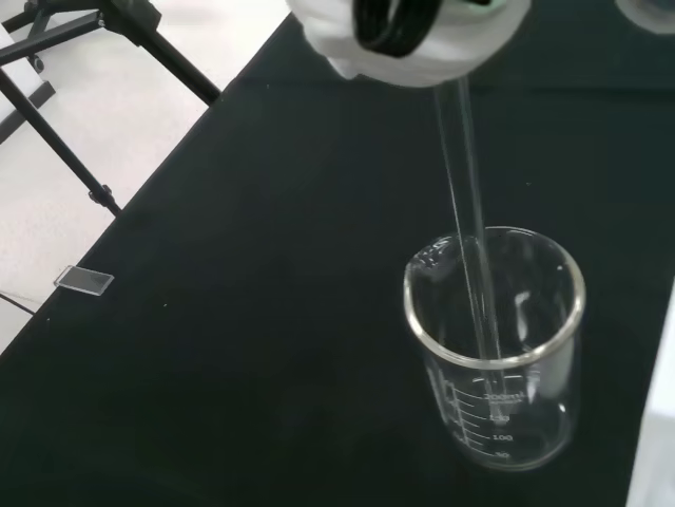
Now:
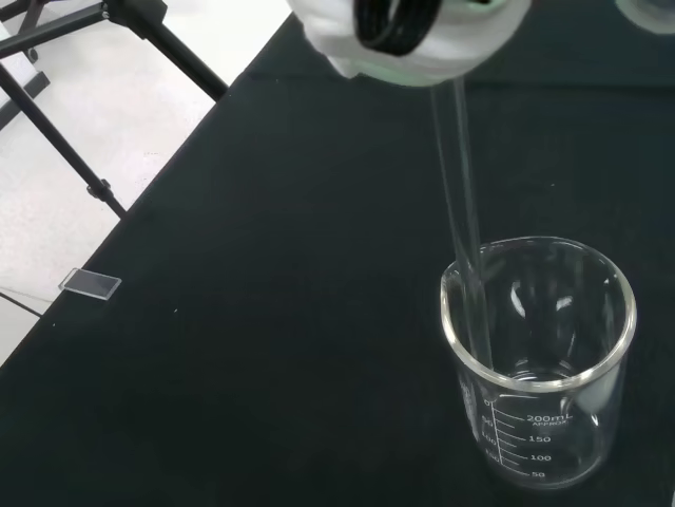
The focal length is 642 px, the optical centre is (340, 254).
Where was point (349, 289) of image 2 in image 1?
[331, 284]
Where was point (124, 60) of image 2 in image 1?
[128, 69]
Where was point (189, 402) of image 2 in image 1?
[176, 392]
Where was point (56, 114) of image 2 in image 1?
[60, 123]
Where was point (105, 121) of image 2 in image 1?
[109, 130]
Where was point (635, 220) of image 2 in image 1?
[605, 216]
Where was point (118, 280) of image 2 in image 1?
[111, 277]
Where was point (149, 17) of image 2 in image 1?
[143, 25]
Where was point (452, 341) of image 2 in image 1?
[415, 327]
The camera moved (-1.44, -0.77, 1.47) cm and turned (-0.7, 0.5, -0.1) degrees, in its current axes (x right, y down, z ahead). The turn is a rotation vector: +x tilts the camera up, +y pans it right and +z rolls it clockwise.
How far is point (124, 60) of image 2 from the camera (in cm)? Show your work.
Same point in image 1: (128, 69)
Lens distortion: small
Without the rotation = (128, 69) rotated by (0.7, -0.5, 0.1) degrees = (121, 60)
Parallax in x = 121 - 124 = -3 px, too small to triangulate
Depth ≈ 235.3 cm
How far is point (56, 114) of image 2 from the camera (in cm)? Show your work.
Same point in image 1: (60, 123)
Lens distortion: small
Without the rotation = (60, 123) rotated by (0.7, -0.5, 0.1) degrees = (53, 114)
Parallax in x = 53 - 56 = -3 px, too small to triangulate
Depth ≈ 222.7 cm
